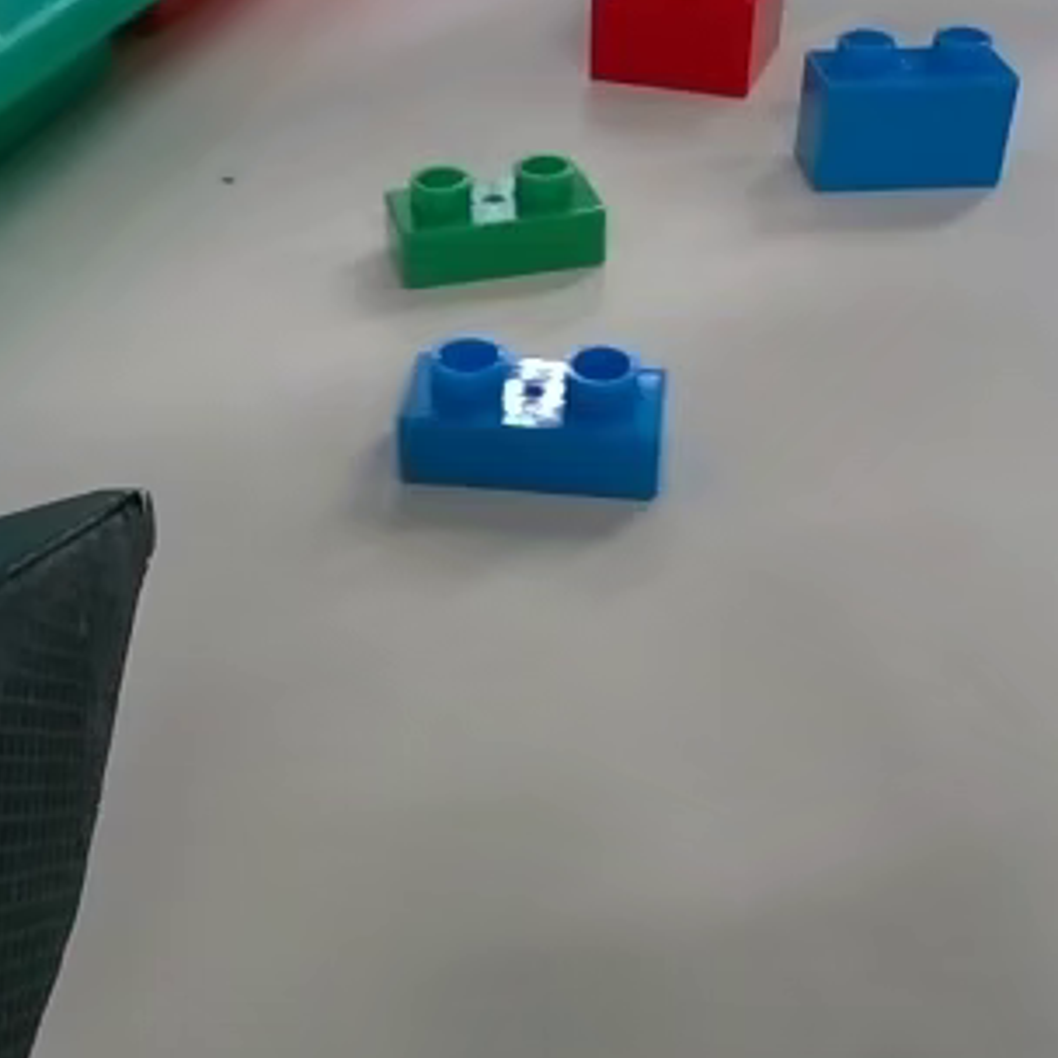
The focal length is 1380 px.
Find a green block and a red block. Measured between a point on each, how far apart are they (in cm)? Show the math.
Green block: pixel (541, 220), depth ≈ 21.1 cm
Red block: pixel (687, 12), depth ≈ 26.2 cm
Gap in the image plane ≈ 5.7 cm
Depth gap = 26.2 - 21.1 = 5.1 cm
Straight-line distance = √(gap in the image plane² + depth gap²) = √(5.7² + 5.1²) = 7.6 cm
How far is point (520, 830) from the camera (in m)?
0.129
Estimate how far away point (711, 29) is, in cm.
26.3
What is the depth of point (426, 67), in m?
0.284
